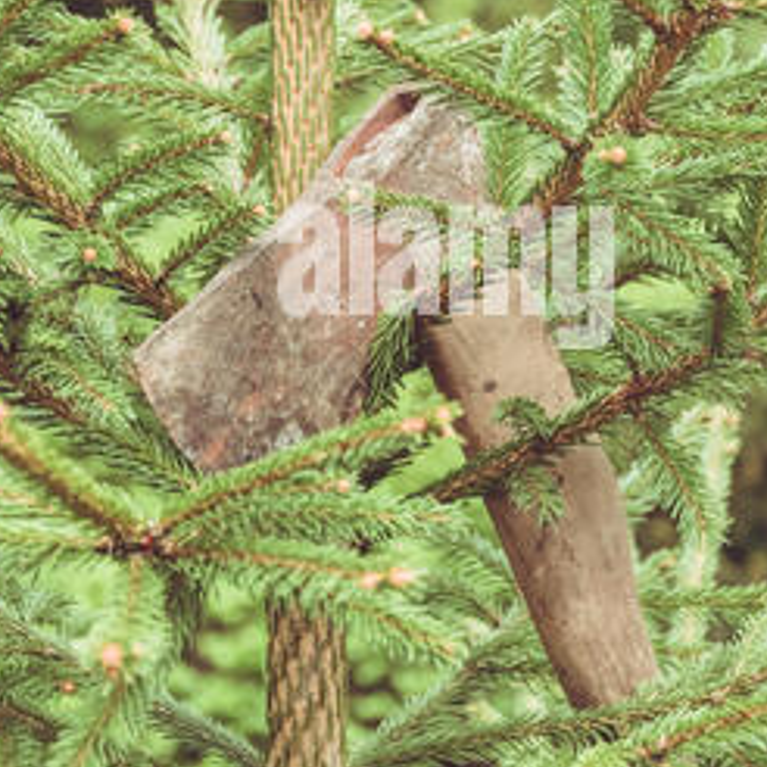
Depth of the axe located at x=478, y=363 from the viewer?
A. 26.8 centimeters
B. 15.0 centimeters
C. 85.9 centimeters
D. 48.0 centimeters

C.

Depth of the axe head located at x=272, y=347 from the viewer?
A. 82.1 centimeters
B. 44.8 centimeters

A.

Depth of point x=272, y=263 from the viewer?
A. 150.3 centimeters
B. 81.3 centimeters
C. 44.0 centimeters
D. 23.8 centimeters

B.

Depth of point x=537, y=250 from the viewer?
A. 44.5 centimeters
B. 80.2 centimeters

B.

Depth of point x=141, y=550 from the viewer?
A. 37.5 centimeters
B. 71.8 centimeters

B.

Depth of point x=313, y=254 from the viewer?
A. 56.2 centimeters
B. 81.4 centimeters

B.

